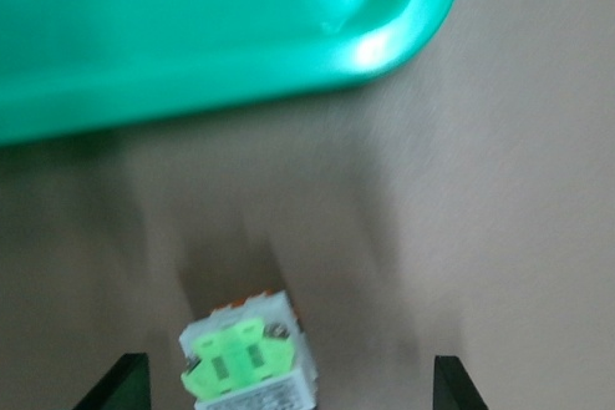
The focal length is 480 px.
do i go right to grab the green tray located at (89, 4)?
1. No
2. Yes
1. No
In the gripper's own coordinates, how far up or down is the green tray from its approach axis?
1. down by 12 cm
2. up by 12 cm
2. up by 12 cm
